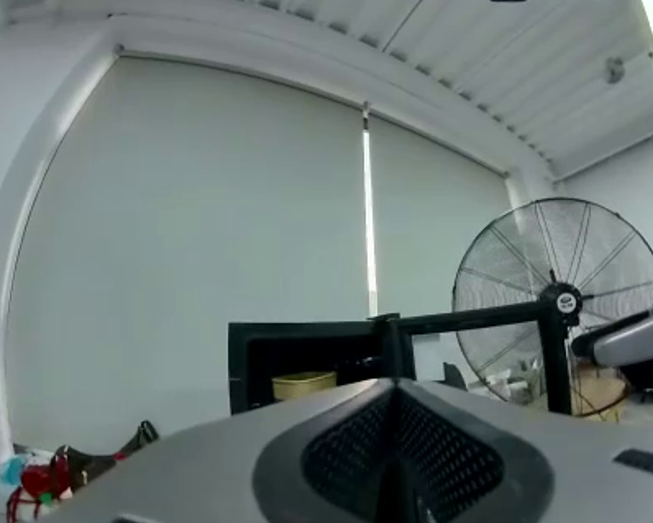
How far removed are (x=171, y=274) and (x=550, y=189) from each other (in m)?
3.56

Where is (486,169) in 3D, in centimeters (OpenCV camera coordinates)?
(152.0, -92.3, 199.5)

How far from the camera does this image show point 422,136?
176.4 centimetres

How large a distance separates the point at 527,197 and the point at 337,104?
1.97 meters

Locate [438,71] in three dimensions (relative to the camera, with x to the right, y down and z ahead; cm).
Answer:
(79.9, -151.4, 151.5)

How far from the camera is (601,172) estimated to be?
164.9cm

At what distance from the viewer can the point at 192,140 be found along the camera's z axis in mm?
1164

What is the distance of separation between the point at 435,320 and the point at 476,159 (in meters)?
2.13

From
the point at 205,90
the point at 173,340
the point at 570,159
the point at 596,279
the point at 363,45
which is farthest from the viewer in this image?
the point at 570,159

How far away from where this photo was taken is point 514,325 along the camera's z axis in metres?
0.43

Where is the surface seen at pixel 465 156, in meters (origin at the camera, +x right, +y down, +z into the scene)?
(1.220, -0.978, 1.909)

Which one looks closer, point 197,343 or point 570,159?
point 197,343

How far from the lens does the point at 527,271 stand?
688 millimetres

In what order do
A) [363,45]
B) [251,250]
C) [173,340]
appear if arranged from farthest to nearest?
[363,45]
[251,250]
[173,340]

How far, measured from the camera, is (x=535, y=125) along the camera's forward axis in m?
1.72

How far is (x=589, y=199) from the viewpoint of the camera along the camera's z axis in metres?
1.80

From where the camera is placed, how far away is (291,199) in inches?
49.55

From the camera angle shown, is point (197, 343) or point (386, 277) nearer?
point (197, 343)

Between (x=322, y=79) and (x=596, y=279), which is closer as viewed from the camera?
(x=596, y=279)

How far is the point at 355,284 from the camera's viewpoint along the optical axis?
1.25 metres

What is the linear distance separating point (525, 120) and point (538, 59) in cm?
70.8

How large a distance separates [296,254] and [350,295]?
330mm

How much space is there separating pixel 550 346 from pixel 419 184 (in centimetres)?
143.5
